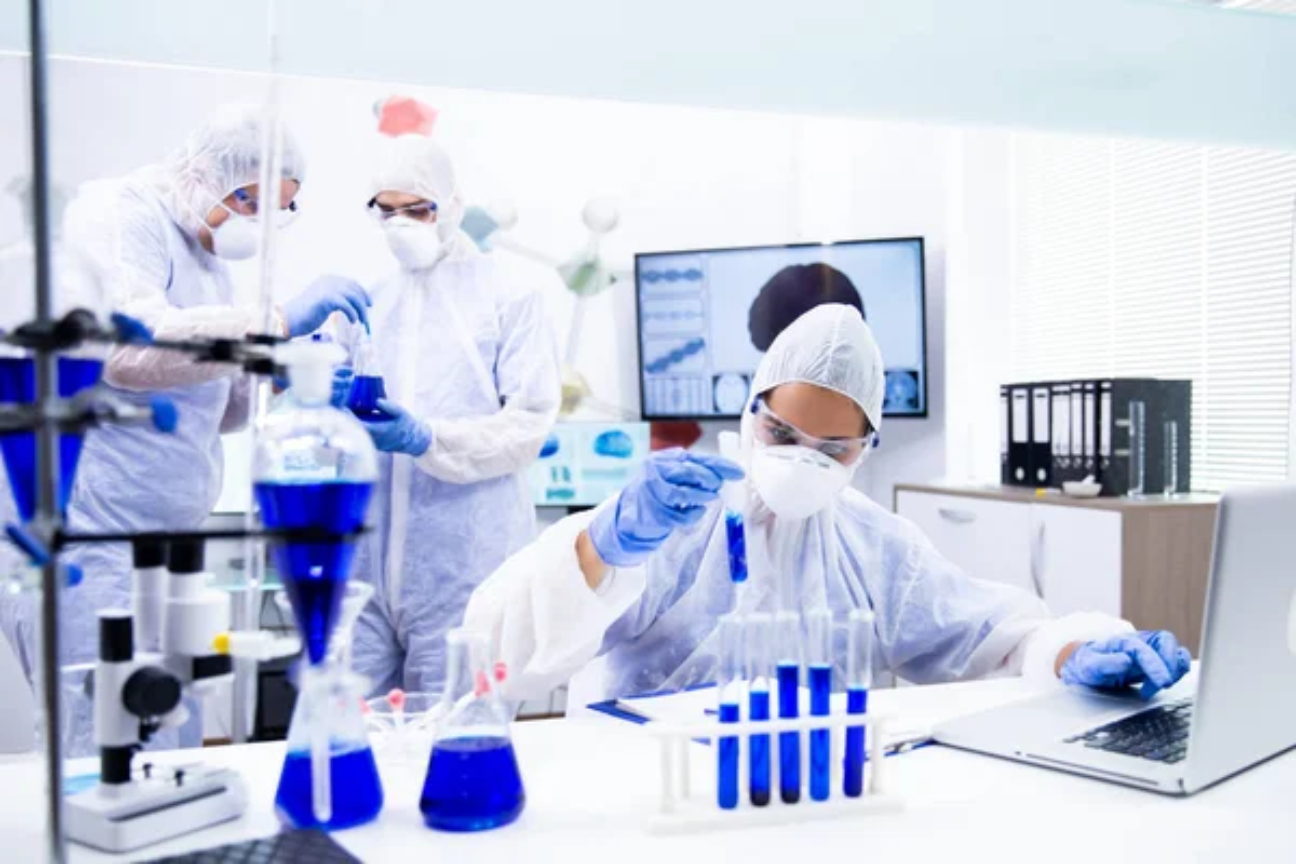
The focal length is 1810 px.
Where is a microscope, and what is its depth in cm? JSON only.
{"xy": [152, 703], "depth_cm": 152.7}
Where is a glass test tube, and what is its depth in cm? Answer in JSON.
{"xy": [759, 703], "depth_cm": 164.5}
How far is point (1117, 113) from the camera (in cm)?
236.6
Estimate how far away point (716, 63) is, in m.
2.102
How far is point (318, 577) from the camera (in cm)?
150.1
